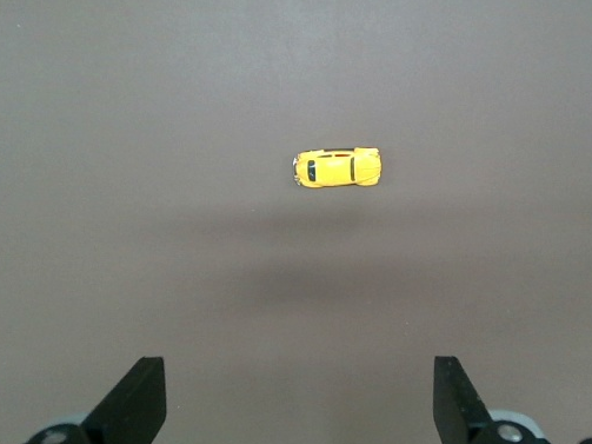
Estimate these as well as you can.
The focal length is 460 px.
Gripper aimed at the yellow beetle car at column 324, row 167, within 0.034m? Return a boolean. False
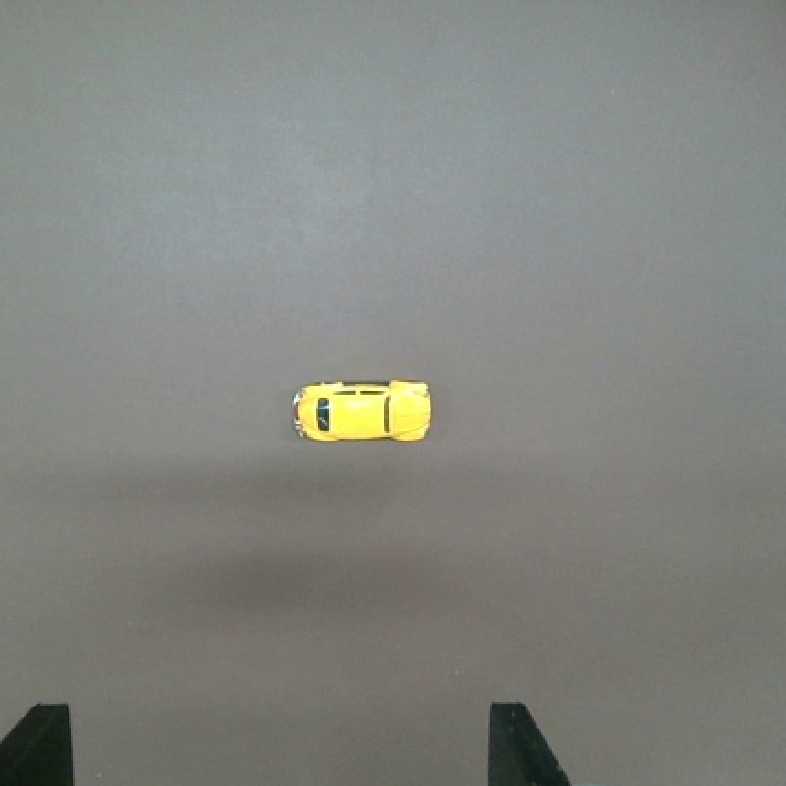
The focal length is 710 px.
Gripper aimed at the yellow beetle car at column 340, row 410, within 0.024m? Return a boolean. False
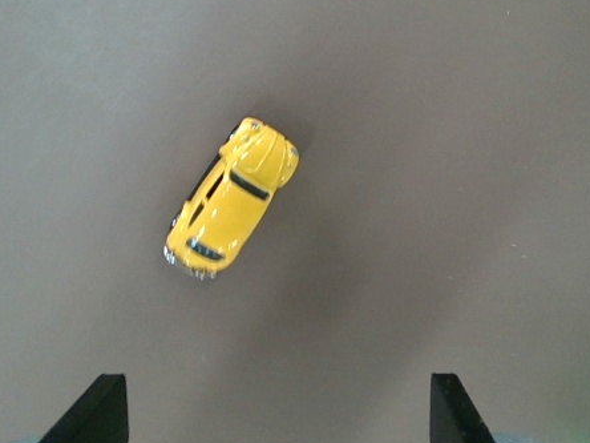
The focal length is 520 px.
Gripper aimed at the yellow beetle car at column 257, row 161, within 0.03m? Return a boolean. False
